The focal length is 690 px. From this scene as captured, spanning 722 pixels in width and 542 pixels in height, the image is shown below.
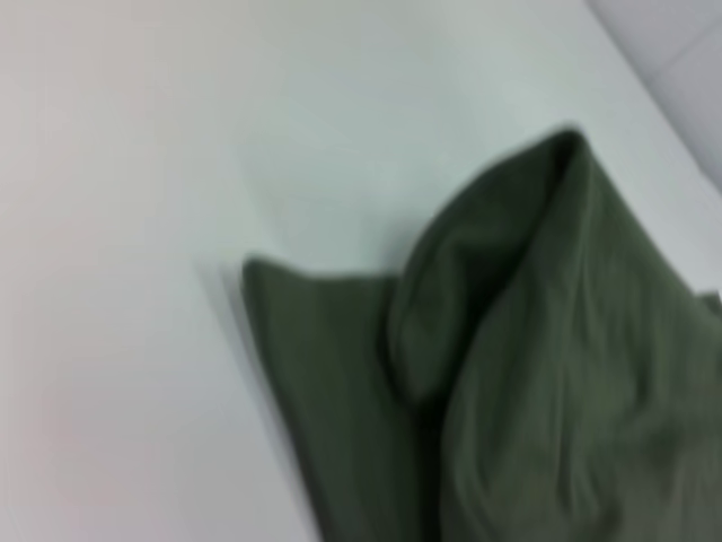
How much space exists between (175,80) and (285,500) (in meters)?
0.20

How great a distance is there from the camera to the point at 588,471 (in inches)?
13.12

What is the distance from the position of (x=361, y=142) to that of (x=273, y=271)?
0.15 m

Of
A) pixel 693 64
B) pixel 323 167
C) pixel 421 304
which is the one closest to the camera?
pixel 421 304

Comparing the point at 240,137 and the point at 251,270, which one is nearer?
the point at 251,270

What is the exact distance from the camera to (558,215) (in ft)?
1.04

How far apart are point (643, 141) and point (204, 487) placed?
801mm

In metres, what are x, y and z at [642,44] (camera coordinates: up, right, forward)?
(0.371, 0.462, 1.113)

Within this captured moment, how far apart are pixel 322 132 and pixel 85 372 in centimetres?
21.3

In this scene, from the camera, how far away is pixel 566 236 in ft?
1.02

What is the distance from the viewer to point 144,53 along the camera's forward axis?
1.063ft

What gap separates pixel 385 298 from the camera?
0.32 metres

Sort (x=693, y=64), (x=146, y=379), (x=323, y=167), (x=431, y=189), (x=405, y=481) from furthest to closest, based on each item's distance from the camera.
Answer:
1. (x=693, y=64)
2. (x=431, y=189)
3. (x=323, y=167)
4. (x=405, y=481)
5. (x=146, y=379)

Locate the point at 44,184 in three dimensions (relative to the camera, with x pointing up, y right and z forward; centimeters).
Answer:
(3.2, -10.8, 24.3)

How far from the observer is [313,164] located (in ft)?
1.17

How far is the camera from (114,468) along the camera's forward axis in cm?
19.8

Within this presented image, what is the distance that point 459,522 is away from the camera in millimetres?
274

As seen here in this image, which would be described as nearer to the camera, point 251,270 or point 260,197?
point 251,270

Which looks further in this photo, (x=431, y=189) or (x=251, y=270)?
(x=431, y=189)

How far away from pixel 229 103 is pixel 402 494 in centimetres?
20.3

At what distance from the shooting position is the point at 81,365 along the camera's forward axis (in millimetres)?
211

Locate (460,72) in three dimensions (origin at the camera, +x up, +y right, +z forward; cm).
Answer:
(17.1, 9.0, 58.1)

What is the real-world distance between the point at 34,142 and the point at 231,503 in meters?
0.15
